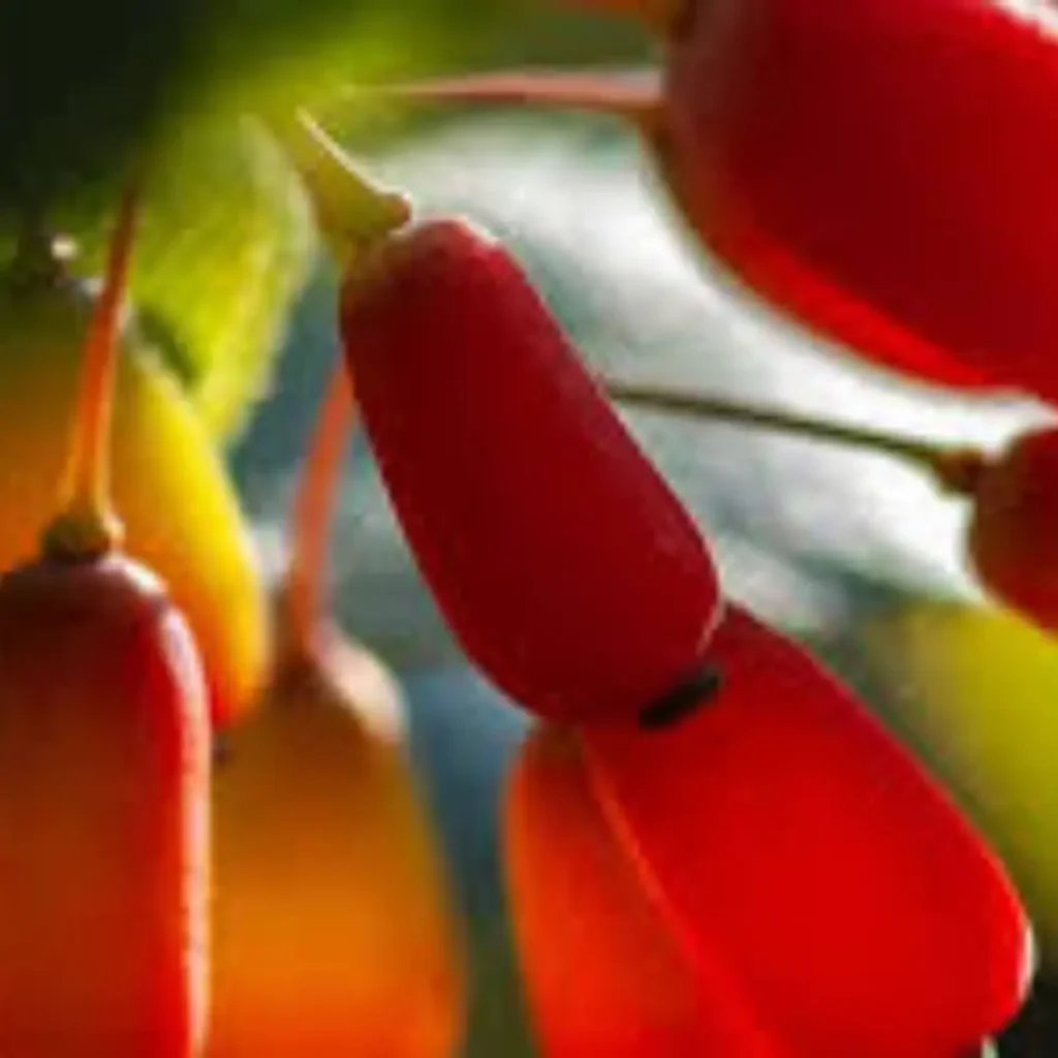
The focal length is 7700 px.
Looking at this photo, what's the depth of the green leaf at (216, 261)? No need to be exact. about 17 centimeters
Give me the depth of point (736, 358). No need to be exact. about 20 centimeters
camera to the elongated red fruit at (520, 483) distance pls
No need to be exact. about 15 centimeters
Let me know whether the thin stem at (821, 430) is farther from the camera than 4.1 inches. yes
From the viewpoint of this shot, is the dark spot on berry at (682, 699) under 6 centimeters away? no
